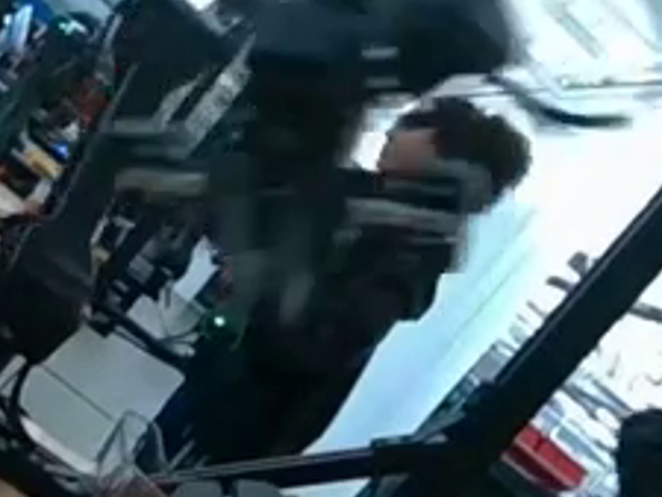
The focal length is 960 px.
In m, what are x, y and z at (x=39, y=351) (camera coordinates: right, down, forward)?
(-0.224, 0.078, 0.708)

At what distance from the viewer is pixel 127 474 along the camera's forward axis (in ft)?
2.405

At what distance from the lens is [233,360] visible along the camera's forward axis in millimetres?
1929

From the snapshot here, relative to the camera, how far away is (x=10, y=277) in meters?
0.687

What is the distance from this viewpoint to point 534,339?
795 mm

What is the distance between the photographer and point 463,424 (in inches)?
30.95

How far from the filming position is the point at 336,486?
79.7 cm

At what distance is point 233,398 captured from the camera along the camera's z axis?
1921 mm

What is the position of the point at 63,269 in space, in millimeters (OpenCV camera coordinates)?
(-199, 14, 694)

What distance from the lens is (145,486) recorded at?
2.388 feet

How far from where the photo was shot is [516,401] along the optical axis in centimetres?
79.2
